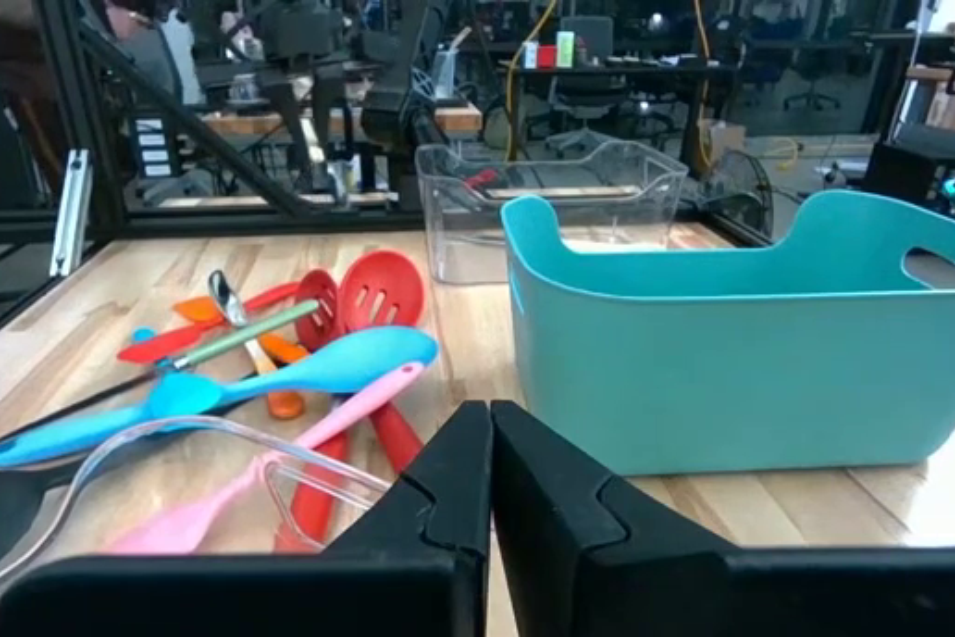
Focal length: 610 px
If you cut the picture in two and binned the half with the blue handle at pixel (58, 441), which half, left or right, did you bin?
left

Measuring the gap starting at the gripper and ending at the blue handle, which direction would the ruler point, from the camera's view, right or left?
left

